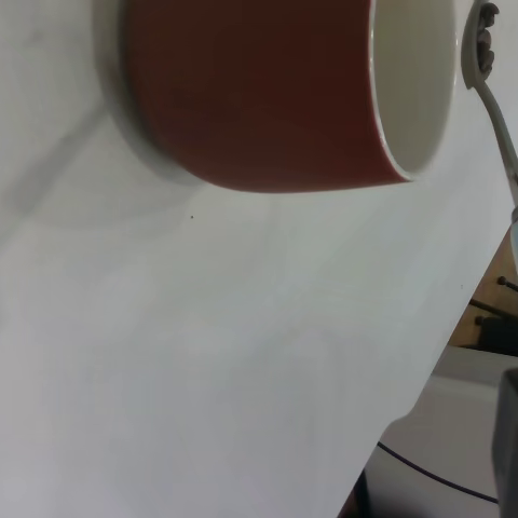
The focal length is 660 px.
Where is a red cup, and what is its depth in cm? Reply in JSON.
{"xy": [269, 96], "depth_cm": 19.1}
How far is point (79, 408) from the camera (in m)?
0.223
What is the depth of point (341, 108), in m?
0.185
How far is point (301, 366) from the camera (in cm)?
36.3
